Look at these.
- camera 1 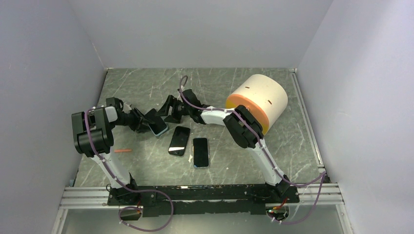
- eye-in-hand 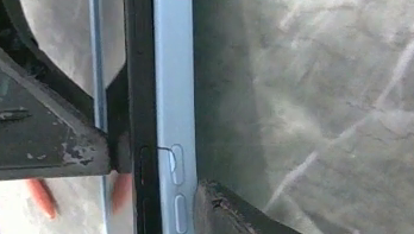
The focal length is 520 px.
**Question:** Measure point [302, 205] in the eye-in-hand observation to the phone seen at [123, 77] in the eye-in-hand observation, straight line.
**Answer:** ~0.063 meters

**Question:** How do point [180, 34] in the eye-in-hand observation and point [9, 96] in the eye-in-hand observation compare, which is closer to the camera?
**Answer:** I'd say point [180, 34] in the eye-in-hand observation.

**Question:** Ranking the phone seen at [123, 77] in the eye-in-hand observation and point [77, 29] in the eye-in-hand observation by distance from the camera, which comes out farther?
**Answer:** I'd go with point [77, 29] in the eye-in-hand observation.

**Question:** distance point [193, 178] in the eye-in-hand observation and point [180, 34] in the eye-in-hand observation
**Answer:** I get 0.041 meters.

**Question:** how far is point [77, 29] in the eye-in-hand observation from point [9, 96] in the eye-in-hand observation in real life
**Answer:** approx 0.094 meters

